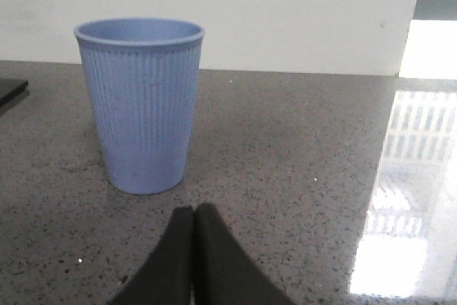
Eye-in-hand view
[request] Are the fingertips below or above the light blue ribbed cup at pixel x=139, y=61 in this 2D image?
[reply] below
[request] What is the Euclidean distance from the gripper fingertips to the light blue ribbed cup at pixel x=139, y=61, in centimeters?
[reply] 13
